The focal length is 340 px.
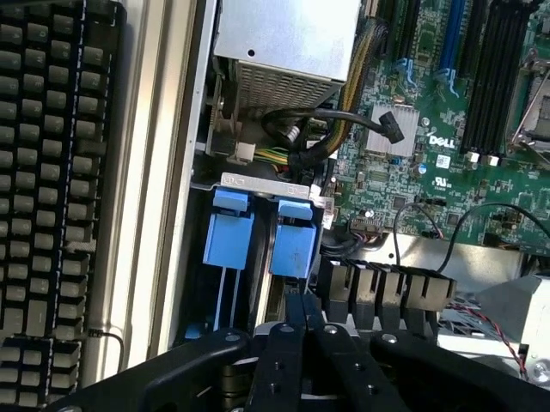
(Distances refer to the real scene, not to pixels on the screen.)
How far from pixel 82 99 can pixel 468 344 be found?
35.7 cm

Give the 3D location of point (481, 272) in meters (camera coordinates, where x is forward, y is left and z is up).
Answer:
(0.356, -0.220, -0.067)

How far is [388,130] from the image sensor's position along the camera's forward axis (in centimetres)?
24.5

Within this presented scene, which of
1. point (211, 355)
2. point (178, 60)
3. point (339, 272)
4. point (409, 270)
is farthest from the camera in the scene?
point (178, 60)

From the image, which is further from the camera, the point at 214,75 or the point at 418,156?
the point at 418,156

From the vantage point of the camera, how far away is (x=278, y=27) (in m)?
0.151

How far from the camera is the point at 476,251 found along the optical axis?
1.152 feet

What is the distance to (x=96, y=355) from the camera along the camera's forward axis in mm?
324

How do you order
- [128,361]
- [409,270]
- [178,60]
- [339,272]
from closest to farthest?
[339,272] → [409,270] → [178,60] → [128,361]

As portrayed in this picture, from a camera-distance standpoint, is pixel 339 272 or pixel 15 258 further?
pixel 15 258

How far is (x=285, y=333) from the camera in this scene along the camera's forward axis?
10.6 cm

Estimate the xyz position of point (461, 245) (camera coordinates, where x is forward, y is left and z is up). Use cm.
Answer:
(34.8, -19.4, -3.8)

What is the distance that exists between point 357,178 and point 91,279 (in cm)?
25.7

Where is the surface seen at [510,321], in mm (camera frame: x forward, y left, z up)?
(273, -192, -91)

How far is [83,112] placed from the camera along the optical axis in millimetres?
268

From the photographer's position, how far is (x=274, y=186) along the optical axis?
0.168 metres

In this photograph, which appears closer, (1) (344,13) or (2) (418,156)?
(1) (344,13)

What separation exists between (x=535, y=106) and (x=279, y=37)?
306 millimetres

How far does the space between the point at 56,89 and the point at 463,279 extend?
420mm

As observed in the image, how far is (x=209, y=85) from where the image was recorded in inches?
6.40

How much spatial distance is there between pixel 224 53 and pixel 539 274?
386 millimetres

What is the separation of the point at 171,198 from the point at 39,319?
0.223m

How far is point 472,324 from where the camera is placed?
0.935ft
